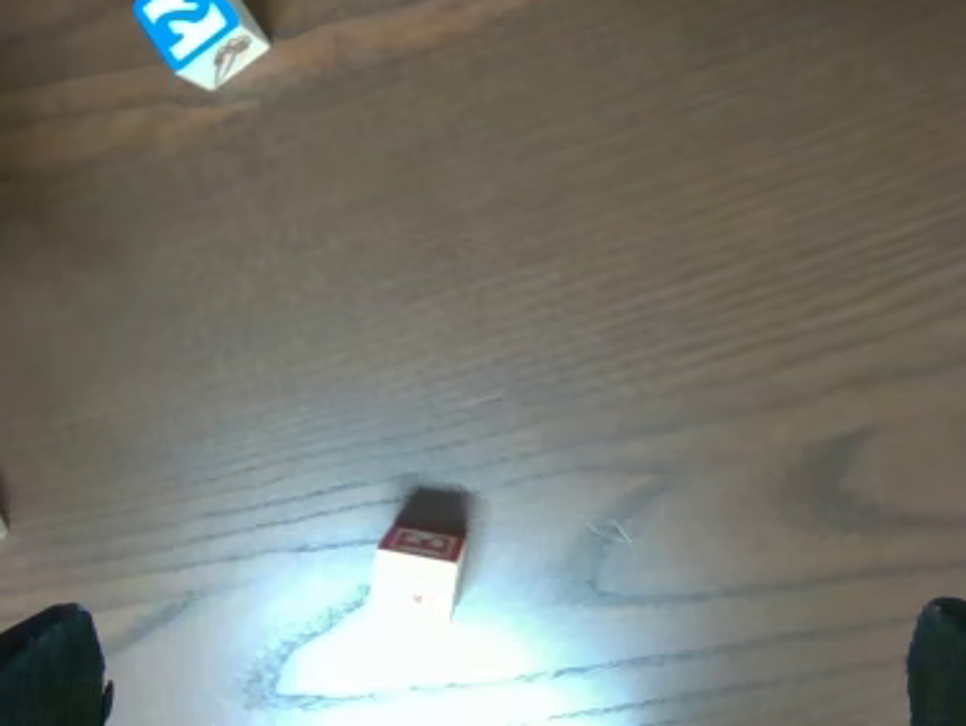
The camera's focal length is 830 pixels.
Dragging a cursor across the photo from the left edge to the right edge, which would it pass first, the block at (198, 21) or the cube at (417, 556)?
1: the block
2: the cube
1
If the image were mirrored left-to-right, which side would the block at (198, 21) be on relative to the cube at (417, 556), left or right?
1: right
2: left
1
